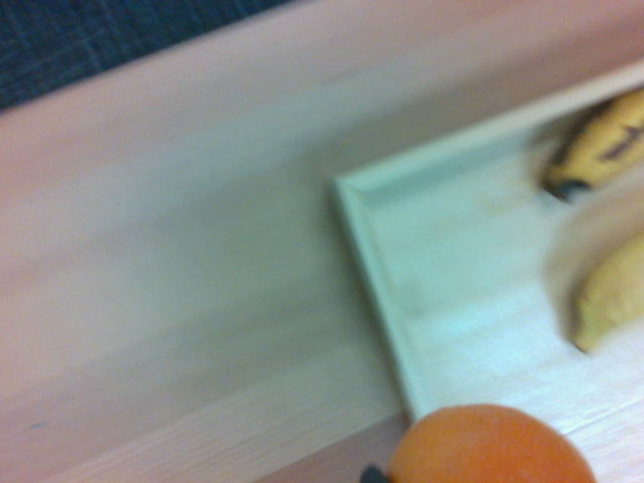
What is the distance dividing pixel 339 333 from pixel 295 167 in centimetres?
8.3

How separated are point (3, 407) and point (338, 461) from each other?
157 mm

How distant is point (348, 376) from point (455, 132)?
12.9cm

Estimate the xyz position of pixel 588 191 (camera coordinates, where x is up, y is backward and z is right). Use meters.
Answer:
(0.021, -0.299, 0.128)

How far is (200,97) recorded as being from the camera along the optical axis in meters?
0.278

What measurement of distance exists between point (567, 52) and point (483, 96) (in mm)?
46

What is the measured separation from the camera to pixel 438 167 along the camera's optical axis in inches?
10.75

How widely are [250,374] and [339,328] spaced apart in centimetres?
4.8

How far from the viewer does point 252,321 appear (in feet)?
0.945

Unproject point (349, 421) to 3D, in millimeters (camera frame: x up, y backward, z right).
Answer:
(-91, -300, 13)

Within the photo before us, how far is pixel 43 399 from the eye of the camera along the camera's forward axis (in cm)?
27.8

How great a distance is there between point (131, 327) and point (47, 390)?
46 mm

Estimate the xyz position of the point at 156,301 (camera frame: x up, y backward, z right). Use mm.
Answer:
(-31, -281, -77)

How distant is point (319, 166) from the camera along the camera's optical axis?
0.942ft

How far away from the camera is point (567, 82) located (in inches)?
11.76

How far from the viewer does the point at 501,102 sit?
0.970 ft

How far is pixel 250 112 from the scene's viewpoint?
281 mm

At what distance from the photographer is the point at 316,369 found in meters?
0.294
